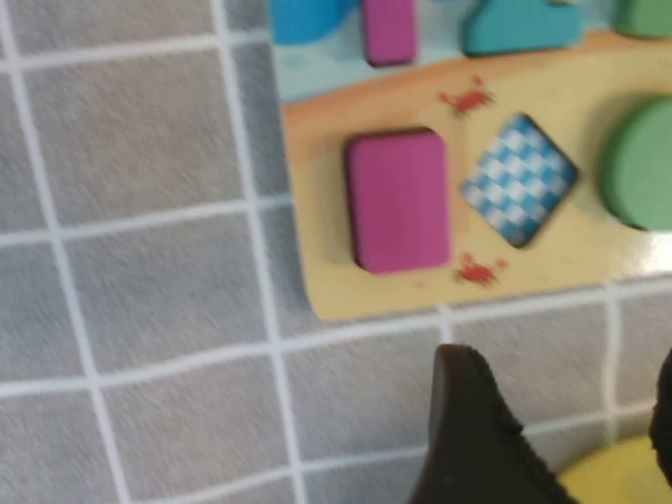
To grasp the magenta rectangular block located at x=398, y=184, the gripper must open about 0.9 inches.
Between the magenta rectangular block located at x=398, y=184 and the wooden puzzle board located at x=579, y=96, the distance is 2.0 inches.
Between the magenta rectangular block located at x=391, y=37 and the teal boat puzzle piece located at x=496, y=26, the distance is 1.0 inches.
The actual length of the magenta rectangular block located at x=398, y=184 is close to 1.3 inches.
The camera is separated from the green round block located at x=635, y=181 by 6.3 inches.
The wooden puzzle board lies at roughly 6.3 inches from the camera.
